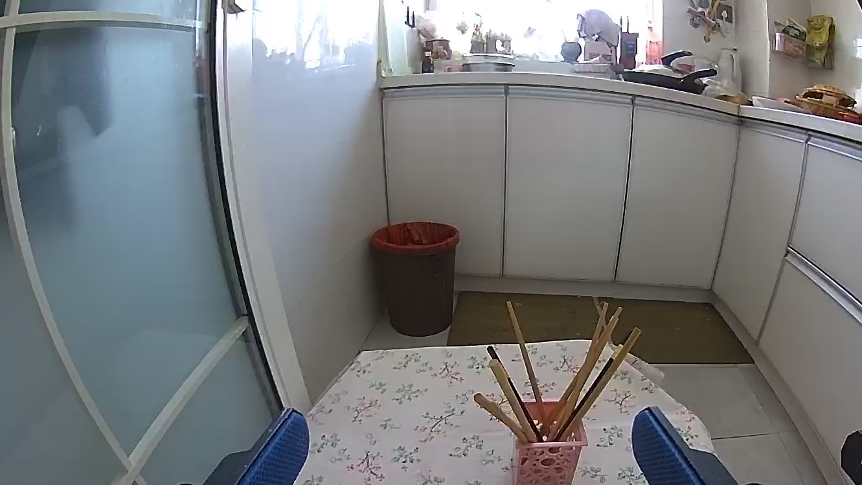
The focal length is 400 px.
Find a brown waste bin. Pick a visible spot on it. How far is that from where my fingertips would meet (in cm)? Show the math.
Where the fingertips would meet: pixel (471, 405), depth ≈ 13.1 cm
Brown waste bin: pixel (413, 254), depth ≈ 108.5 cm
Forward = object depth - fingertip depth = 108.5 - 13.1 = 95.4 cm
Right of the fingertips ≈ -16.1 cm
Down from the fingertips ≈ -16.3 cm
Straight-line distance = √(forward² + right² + down²) = √(95.4² + (-16.1)² + (-16.3)²) = 98.1 cm
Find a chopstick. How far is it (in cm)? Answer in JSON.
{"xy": [539, 412], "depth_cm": 45.7}
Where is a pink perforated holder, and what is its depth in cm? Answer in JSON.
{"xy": [543, 467], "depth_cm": 41.6}
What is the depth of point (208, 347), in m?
0.390
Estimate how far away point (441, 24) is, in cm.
147.0
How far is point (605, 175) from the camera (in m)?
1.197
